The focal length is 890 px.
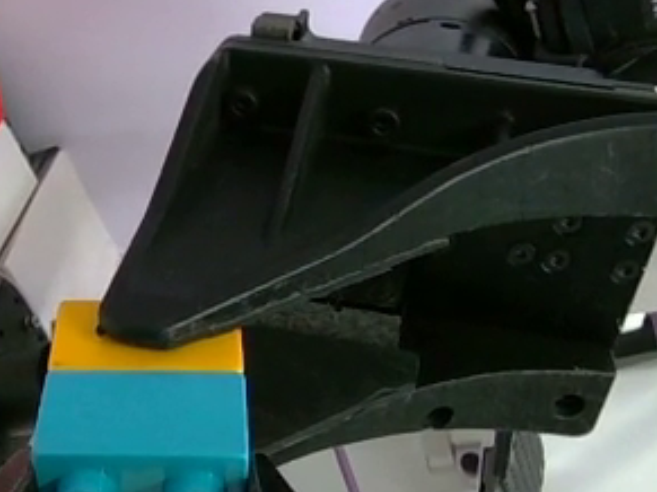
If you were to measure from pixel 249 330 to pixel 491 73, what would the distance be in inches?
2.82

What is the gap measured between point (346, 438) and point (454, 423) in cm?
3.2

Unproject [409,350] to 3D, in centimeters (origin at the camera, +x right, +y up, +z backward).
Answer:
(1.8, -2.4, -20.1)

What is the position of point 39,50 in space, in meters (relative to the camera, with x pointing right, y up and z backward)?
(-0.251, 0.170, -0.763)

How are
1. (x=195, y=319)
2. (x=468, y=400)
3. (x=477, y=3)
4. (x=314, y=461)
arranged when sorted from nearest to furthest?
1. (x=195, y=319)
2. (x=468, y=400)
3. (x=477, y=3)
4. (x=314, y=461)

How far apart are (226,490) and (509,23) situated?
19.9 centimetres

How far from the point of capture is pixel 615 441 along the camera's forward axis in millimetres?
1159

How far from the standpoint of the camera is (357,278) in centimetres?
16.2

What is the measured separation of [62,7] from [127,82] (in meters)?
0.08

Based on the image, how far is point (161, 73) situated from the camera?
30.61 inches

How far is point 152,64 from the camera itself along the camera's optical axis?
0.77 metres

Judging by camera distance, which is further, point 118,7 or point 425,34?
point 118,7

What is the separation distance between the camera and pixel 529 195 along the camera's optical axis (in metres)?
0.18

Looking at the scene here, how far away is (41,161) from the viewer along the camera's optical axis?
81.3 centimetres

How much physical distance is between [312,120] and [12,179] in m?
0.63

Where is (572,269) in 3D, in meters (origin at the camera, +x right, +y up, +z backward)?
(0.053, -0.006, -0.209)

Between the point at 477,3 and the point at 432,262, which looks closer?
the point at 432,262

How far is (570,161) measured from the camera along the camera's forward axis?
0.18 meters

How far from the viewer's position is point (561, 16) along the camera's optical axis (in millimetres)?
263

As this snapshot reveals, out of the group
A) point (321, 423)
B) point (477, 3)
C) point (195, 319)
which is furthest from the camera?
point (477, 3)

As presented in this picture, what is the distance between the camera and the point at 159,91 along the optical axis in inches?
31.01

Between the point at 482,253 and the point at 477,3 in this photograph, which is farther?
the point at 477,3

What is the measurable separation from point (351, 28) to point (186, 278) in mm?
634
